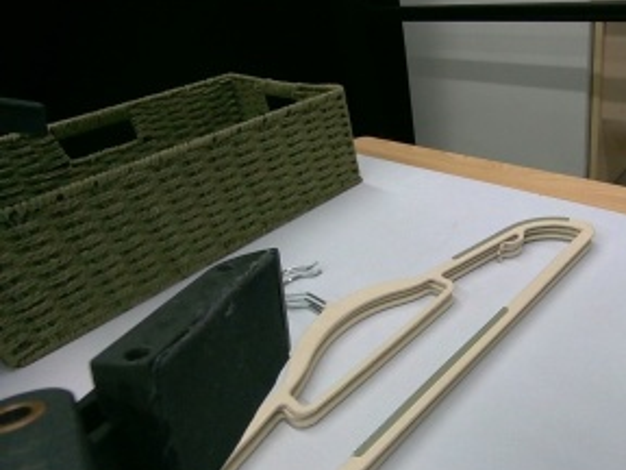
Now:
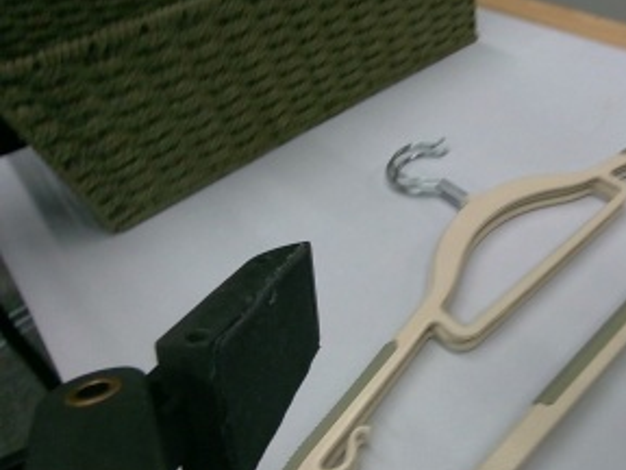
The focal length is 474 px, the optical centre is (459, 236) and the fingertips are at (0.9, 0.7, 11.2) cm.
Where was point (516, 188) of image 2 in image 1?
[365, 293]
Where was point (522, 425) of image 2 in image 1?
out of view
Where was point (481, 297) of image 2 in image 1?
[326, 382]
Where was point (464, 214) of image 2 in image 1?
[321, 318]
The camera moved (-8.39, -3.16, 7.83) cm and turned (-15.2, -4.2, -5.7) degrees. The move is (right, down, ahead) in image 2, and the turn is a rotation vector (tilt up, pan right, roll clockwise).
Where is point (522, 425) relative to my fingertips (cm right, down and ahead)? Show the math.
Match in image 1: out of view, so can't triangulate
Estimated depth ≈ 21.6 cm
Right of the camera = (x − centre x) × depth / focal length = (522 − 459) × 21.6 / 474 = 2.9 cm
Down from the camera = (y − centre y) × depth / focal length = (425 − 236) × 21.6 / 474 = 8.6 cm
Offset = (right, down, depth) − fingertips = (2.9, 8.6, 21.6) − (0.9, 0.7, 11.2) = (2.0, 7.9, 10.4) cm
Between the fingers? no
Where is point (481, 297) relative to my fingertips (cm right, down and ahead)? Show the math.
Match in image 1: (326, 382)
Lens distortion: small
Corrected for the turn = (326, 382) rotated by (15.2, 4.2, 5.7) degrees = (361, 239)
Disparity in x = 361 − 481 = -120 px
Pixels from centre = 361 − 459 = -98 px
Depth = (focal length × move right − pixels from centre × move ahead) / disparity = (474 × (-8.39) − (-98) × 7.83) / (-120) = (-3976.86 − (-767.34)) / (-120) = -3209.52 / (-120) = 26.7 cm
Right of the camera = (x − centre x) × depth / focal length = (481 − 459) × 26.7 / 474 = 1.2 cm
Down from the camera = (y − centre y) × depth / focal length = (297 − 236) × 26.7 / 474 = 3.4 cm
Offset = (right, down, depth) − fingertips = (1.2, 3.4, 26.7) − (0.9, 0.7, 11.2) = (0.3, 2.7, 15.5) cm
Between the fingers? no
